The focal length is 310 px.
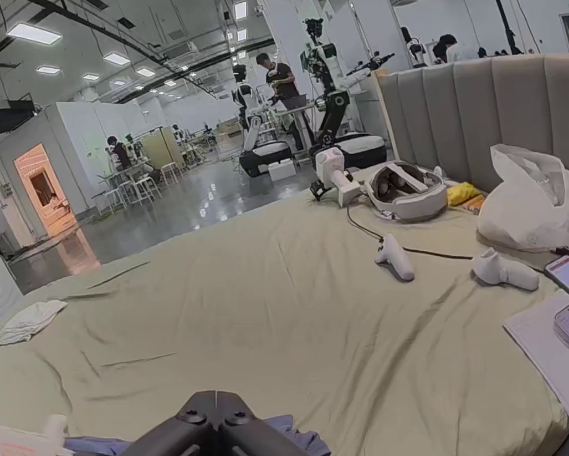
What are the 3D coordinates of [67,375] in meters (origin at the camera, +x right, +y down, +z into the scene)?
(-0.475, 0.331, 0.533)

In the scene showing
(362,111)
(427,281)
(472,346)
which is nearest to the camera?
(472,346)

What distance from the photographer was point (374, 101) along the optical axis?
373.9 centimetres

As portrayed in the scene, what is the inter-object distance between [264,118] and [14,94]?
7478 millimetres

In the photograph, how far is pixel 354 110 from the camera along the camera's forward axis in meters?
4.472

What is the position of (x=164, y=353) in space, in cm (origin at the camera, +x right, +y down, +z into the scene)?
(-23.1, 24.8, 55.6)

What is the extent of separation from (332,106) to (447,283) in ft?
8.319

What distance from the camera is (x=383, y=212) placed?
0.872 m

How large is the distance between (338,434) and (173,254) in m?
0.891

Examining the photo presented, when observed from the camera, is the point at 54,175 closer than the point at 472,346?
No

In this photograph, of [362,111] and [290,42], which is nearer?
[362,111]

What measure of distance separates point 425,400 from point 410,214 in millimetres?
506

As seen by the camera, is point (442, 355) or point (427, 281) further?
point (427, 281)

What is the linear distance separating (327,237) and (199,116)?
24.946 feet

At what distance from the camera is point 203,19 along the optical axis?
291.57 inches

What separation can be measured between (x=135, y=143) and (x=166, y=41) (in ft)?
10.938

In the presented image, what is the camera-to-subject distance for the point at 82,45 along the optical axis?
246.56 inches

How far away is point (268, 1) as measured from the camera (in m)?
5.330

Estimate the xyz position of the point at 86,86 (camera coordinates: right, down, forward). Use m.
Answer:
(-5.055, -3.986, 6.768)

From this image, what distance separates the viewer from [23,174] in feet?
19.717

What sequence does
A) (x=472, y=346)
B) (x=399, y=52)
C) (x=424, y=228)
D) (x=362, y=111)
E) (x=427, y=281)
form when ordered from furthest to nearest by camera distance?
(x=362, y=111) > (x=399, y=52) > (x=424, y=228) > (x=427, y=281) > (x=472, y=346)

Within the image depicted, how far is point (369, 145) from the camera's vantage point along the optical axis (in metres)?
2.761

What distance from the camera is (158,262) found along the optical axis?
103.6 centimetres
